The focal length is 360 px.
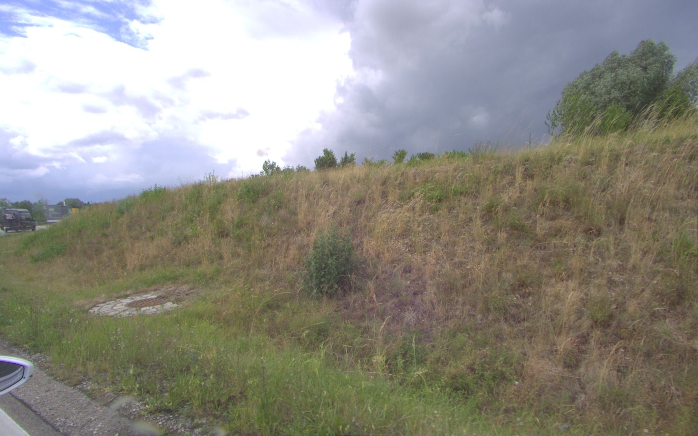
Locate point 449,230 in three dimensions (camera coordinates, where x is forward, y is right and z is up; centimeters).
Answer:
(702, 197, -12)

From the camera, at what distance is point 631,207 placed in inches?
229

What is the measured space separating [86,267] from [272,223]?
7.01m

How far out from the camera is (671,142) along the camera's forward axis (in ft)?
24.1

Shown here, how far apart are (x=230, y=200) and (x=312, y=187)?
3.57 metres

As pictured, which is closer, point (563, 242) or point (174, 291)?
point (563, 242)

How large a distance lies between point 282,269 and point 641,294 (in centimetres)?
604

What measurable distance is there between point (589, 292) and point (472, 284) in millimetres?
1554

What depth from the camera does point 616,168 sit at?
6910 millimetres

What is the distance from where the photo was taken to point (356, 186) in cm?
973

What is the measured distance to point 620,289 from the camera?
16.0 feet

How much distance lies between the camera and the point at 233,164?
13039 mm

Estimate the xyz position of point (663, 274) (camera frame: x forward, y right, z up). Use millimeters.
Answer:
(4846, 4261, -651)

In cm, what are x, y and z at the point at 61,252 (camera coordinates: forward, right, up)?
(1574, -1269, -117)

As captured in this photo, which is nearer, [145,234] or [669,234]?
[669,234]

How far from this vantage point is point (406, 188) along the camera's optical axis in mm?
8990

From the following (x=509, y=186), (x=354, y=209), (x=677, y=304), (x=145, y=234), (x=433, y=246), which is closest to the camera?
(x=677, y=304)

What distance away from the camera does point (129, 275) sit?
9362 mm

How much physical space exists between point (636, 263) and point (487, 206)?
2562 mm

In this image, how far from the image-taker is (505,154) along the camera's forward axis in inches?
395

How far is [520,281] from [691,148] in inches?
176

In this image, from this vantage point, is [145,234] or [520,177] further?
[145,234]

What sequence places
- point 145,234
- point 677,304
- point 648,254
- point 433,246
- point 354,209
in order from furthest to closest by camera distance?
1. point 145,234
2. point 354,209
3. point 433,246
4. point 648,254
5. point 677,304
